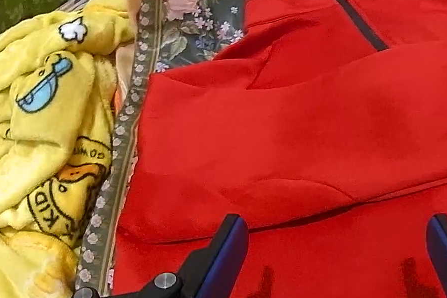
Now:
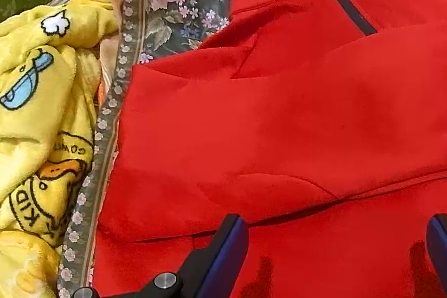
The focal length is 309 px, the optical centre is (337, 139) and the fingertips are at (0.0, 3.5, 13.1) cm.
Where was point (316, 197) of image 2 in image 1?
[337, 200]
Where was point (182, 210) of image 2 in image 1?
[201, 213]
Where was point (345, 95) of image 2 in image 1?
[359, 107]
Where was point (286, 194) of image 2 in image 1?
[306, 197]
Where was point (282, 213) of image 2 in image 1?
[303, 215]
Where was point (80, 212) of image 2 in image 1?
[99, 215]
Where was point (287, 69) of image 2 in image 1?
[301, 81]
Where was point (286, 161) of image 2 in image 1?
[304, 167]
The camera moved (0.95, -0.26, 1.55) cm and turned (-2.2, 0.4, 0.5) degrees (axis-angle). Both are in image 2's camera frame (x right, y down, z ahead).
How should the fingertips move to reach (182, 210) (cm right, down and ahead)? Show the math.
Same point in image 1: (201, 213)
Lens distortion: too large to triangulate
Depth by eye ~ 19.7 cm
Right of the camera ~ -11.1 cm
Down from the camera ~ 5.1 cm
From the fingertips = (right, down, depth) - fingertips = (-11.1, 5.1, 19.7) - (0.0, 3.5, 13.1) = (-11.1, 1.6, 6.6) cm
Would closing now pinch that exact spot? no
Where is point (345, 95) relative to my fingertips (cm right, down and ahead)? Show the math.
Same point in image 1: (359, 107)
Lens distortion: small
Corrected for the turn = (359, 107) rotated by (2.2, -0.4, -0.5) degrees = (357, 95)
Parallax in x = 357 - 345 = 12 px
Pixels from centre = 357 - 337 = 20 px
Depth = (focal length * move right - pixels from centre * move ahead) / parallax = (309 * 0.95 - 20 * 1.55) / 12 = (293.55 - 31) / 12 = 262.55 / 12 = 21.9 cm
Right of the camera = (x - centre x) * depth / focal length = (345 - 337) * 21.9 / 309 = 0.6 cm
Down from the camera = (y - centre y) * depth / focal length = (95 - 139) * 21.9 / 309 = -3.1 cm
From the fingertips = (right, down, depth) - fingertips = (0.6, -3.1, 21.9) - (0.0, 3.5, 13.1) = (0.6, -6.6, 8.8) cm
Would closing now pinch that exact spot? no
